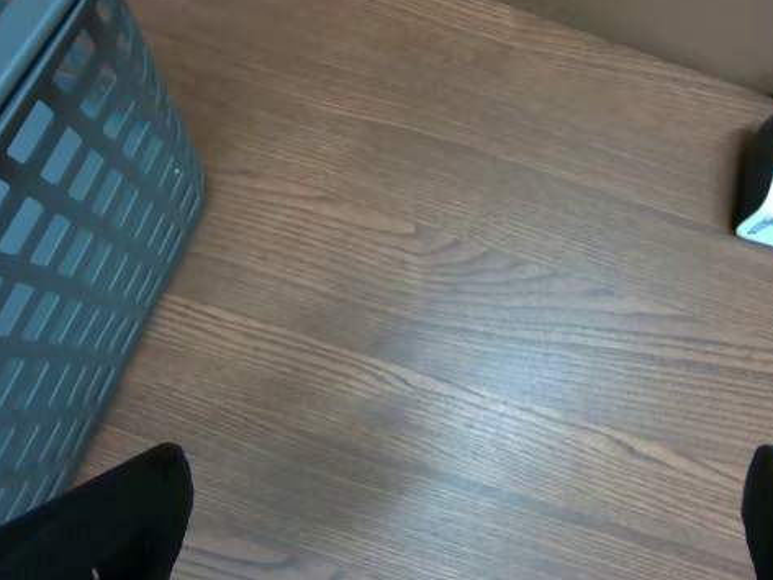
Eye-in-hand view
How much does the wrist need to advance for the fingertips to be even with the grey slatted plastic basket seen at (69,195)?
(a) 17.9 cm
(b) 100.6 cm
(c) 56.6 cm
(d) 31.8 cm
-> a
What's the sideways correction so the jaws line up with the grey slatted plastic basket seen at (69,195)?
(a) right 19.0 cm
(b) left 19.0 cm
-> b
